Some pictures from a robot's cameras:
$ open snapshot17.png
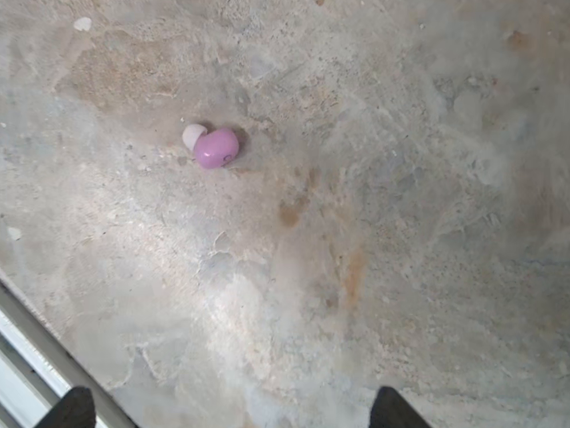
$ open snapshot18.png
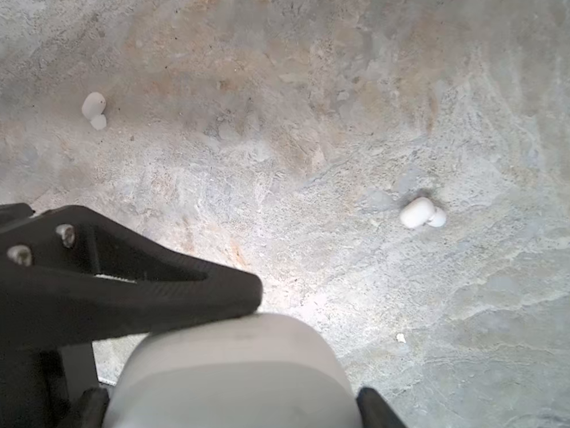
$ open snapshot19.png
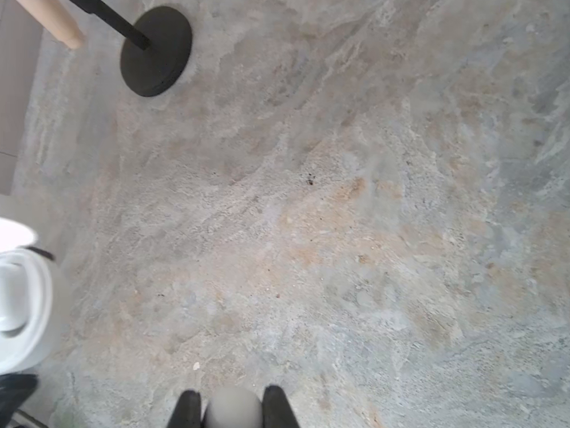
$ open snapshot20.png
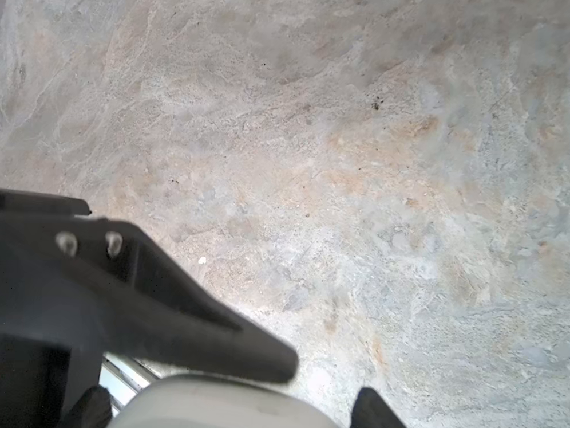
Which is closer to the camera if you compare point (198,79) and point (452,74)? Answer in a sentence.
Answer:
Of point (198,79) and point (452,74), nearest the camera position is point (452,74).
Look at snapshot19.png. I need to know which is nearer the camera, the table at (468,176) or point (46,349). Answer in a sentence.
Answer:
Weighing the table at (468,176) against point (46,349) for camera distance, the nearer is point (46,349).
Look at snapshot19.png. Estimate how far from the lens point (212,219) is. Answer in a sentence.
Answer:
Judging by eye, point (212,219) is 42.5 centimetres from the camera.
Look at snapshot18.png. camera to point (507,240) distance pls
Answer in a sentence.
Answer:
Point (507,240) appears at a camera distance of 27.6 centimetres.
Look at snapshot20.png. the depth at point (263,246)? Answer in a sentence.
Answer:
The range from the camera to point (263,246) is 38.0 centimetres.
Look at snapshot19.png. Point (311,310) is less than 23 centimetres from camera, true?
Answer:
no
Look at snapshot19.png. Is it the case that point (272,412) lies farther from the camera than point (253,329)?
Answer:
no
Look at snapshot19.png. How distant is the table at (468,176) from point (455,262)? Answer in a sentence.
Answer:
Point (455,262) and the table at (468,176) sit about 6.6 centimetres from each other.
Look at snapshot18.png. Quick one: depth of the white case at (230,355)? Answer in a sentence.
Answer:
The white case at (230,355) lies at roughly 8.7 centimetres from the camera.
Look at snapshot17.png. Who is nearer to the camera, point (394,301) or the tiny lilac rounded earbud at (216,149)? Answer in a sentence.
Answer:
Between point (394,301) and the tiny lilac rounded earbud at (216,149), the one more in the foreground is the tiny lilac rounded earbud at (216,149).
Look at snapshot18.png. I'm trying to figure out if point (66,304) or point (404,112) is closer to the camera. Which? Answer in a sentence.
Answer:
Of point (66,304) and point (404,112), the camera is closer to point (66,304).
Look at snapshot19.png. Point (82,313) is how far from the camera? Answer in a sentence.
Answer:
The camera is separated from point (82,313) by 48.6 centimetres.
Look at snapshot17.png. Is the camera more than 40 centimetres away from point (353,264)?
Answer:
no
